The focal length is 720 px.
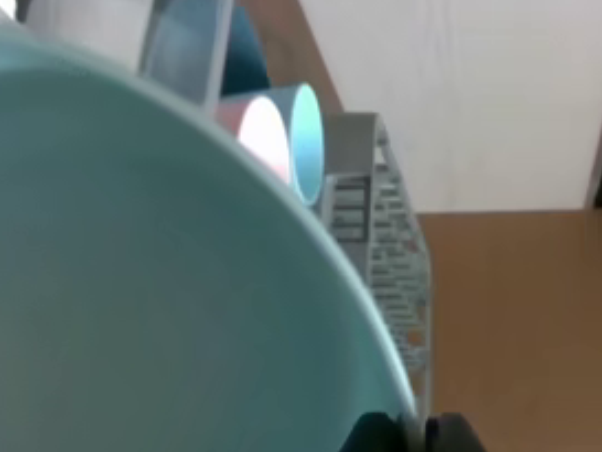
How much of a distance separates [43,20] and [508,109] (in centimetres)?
72.0

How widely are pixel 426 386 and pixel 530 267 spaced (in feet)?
0.952

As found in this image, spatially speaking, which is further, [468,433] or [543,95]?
[543,95]

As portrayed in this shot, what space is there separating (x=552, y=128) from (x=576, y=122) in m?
0.035

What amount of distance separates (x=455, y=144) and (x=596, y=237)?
36.4 cm

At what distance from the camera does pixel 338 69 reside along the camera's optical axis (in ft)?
2.846

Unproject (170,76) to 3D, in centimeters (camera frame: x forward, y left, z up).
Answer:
(30.0, 5.1, 6.1)

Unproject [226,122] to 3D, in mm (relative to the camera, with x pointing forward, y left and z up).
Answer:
(359, 35, 51)

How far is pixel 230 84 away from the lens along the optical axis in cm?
49.4

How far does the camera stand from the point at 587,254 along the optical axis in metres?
1.194

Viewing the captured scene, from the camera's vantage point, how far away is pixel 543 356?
3.807ft

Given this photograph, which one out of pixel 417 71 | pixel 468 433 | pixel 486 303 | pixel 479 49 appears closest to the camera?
pixel 468 433

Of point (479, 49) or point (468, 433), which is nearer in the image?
point (468, 433)

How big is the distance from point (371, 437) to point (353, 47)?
77.8cm

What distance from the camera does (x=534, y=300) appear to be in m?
1.192

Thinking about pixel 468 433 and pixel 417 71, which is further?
pixel 417 71

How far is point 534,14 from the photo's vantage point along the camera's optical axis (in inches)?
29.03

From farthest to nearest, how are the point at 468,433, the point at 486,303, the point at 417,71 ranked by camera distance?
the point at 486,303 → the point at 417,71 → the point at 468,433

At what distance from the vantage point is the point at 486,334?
3.926ft

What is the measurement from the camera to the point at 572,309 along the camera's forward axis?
1.171 metres

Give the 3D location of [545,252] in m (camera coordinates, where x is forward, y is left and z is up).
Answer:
(1.215, -0.430, -0.047)

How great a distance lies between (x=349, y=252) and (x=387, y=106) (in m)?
0.387

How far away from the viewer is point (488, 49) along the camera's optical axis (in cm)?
80.1
